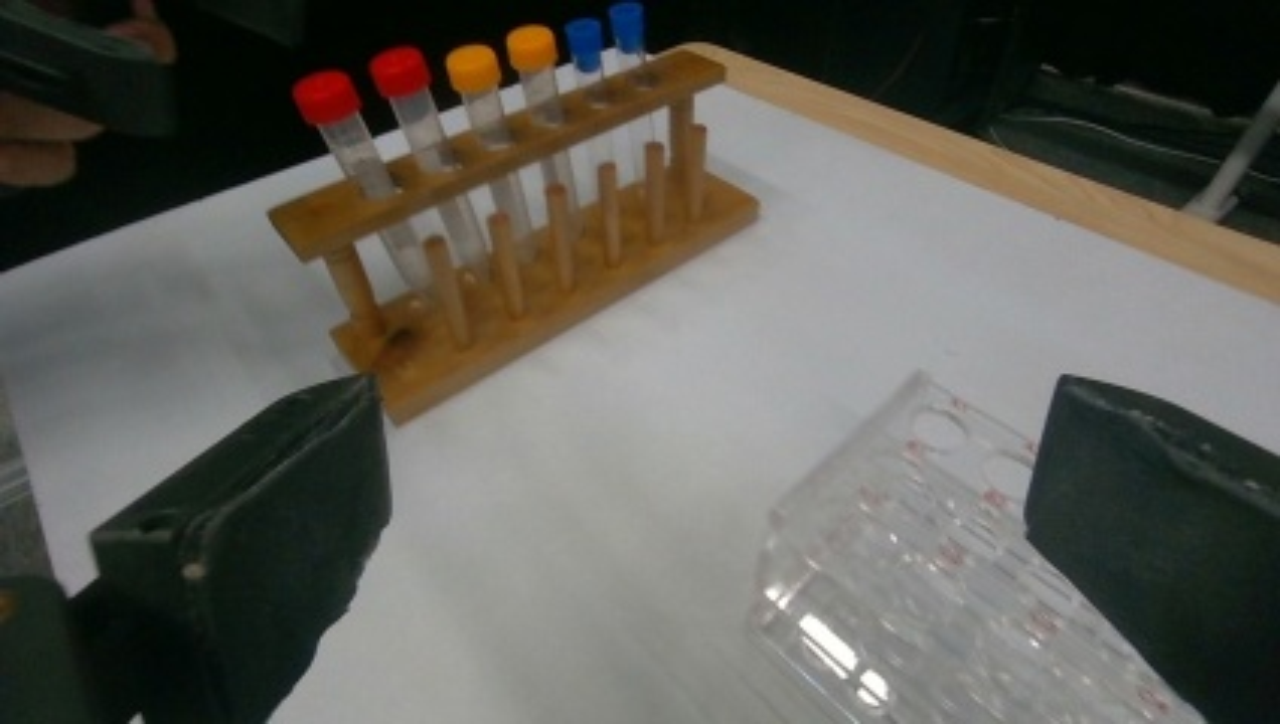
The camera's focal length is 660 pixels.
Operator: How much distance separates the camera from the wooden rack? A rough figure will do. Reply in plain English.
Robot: 312 mm, roughly.
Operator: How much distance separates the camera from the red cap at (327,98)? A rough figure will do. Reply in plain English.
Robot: 240 mm, roughly.
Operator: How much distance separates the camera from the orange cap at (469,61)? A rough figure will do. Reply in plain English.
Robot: 270 mm, roughly.
